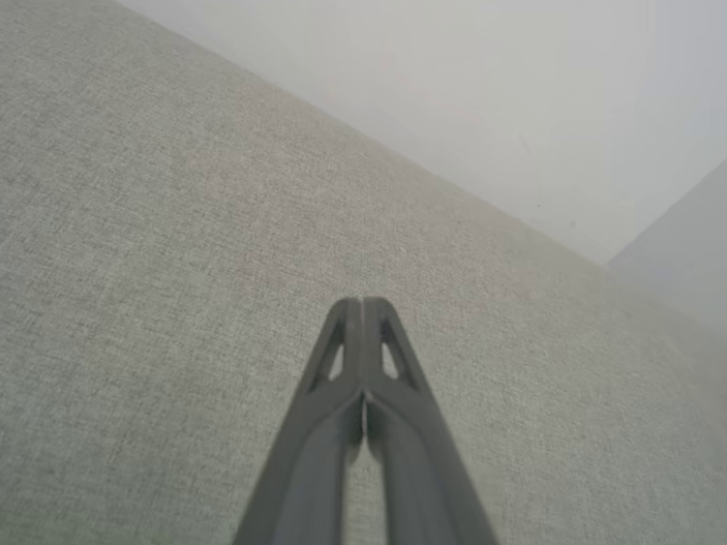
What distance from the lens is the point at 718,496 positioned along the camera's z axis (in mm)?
322

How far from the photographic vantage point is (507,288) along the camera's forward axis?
35.8 centimetres

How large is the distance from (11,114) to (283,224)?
139mm

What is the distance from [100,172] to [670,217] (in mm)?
787

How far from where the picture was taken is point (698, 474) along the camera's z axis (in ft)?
1.070

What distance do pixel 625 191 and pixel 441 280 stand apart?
0.539 m

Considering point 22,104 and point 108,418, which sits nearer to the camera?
point 108,418

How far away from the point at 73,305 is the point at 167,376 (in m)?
0.044

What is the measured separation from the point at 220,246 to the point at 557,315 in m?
0.249

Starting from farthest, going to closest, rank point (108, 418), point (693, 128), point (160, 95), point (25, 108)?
point (693, 128)
point (160, 95)
point (25, 108)
point (108, 418)

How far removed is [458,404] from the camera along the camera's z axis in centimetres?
25.4

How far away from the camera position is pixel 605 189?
722 millimetres

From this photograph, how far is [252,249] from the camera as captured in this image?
0.252 meters

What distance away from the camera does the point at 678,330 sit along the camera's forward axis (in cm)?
49.7

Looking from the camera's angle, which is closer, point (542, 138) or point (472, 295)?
point (472, 295)

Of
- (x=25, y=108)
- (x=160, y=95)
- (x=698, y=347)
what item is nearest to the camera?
(x=25, y=108)

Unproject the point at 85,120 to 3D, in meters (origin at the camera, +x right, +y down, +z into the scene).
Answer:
(-0.143, -0.078, 0.257)

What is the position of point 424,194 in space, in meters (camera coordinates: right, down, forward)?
(0.049, -0.062, 0.402)

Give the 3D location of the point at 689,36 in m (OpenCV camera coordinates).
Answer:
(0.394, -0.285, 0.588)

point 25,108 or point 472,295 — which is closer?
point 25,108

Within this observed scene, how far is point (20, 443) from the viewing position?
15.3 cm

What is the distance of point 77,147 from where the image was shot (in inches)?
9.48

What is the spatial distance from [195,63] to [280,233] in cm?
18.4
